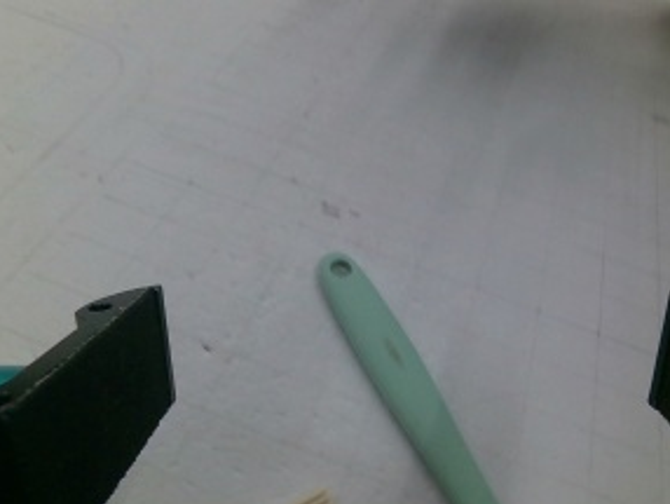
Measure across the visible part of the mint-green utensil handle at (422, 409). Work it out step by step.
True span ≈ 1.7 cm
Edges: (398, 425), (442, 398)
Span in pixels = √((442 - 398)² + (425 - 398)²) = 52 px
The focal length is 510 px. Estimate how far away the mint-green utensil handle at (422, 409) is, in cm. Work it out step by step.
Distance = focal length × true span / span in pixels = 510 × 1.7 / 52 = 16.7 cm
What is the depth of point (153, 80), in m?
0.233
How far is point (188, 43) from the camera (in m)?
0.252
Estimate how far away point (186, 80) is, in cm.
23.6
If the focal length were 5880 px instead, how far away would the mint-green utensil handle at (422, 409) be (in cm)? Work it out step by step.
Distance = focal length × true span / span in pixels = 5880 × 1.7 / 52 = 192.2 cm
